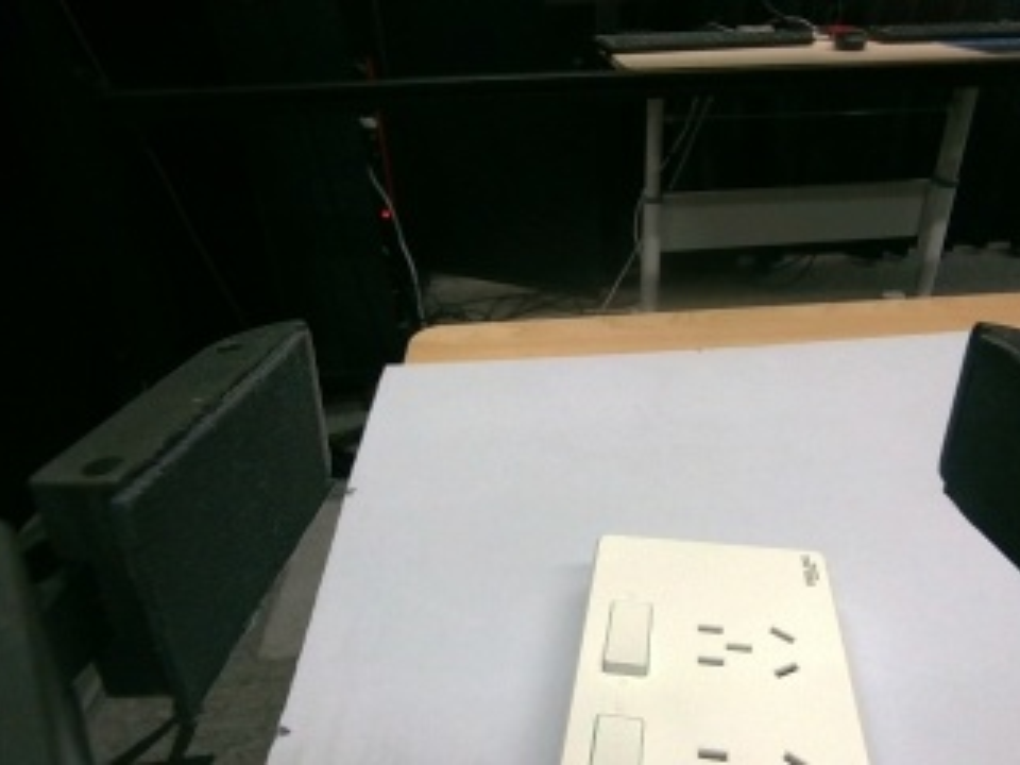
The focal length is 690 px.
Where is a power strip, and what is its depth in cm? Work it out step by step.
Position in the image: (712, 680)
Edges: (581, 650), (843, 650)
Span in pixels = 843 − 581 = 262 px
True span ≈ 8.2 cm
Distance from the camera = focal length × true span / span in pixels = 690 × 8.2 / 262 = 21.6 cm
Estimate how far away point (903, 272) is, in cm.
214.0
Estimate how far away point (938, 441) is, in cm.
35.6
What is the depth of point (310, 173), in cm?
128.3
